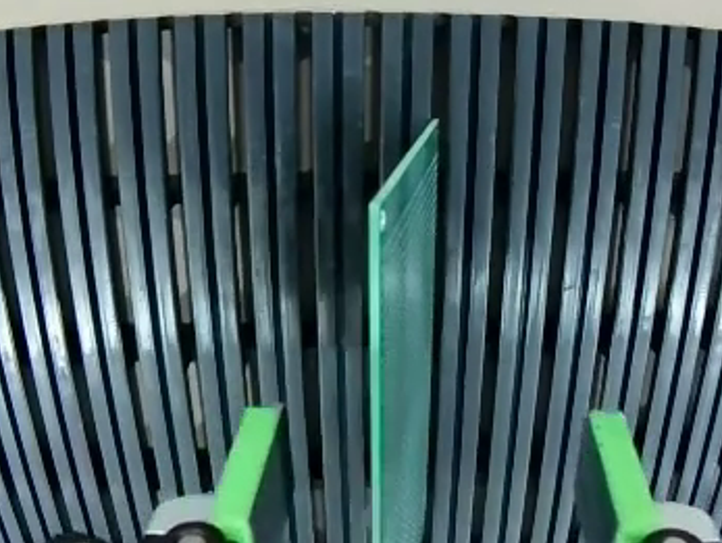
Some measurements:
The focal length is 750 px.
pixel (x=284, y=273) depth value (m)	0.185
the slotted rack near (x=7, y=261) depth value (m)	0.184
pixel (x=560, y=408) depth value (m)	0.203
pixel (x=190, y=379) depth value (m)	0.199
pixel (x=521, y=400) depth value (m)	0.202
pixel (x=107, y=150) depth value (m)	0.176
